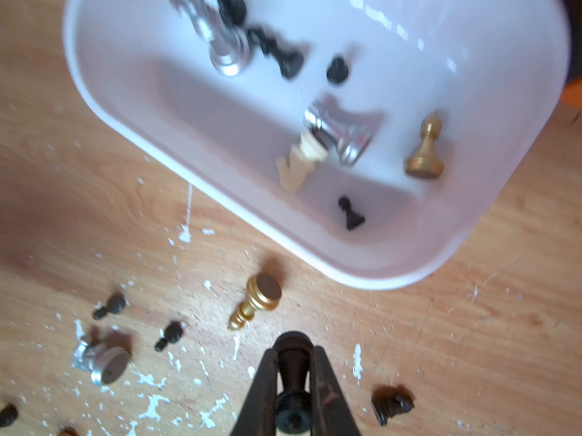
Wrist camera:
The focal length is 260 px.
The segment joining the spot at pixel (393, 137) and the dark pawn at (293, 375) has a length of 161 millimetres.
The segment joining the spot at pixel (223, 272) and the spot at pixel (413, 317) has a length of 158 millimetres.
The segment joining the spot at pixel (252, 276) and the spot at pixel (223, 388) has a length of 101 millimetres.
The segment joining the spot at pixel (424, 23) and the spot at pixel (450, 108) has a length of 56 millimetres.
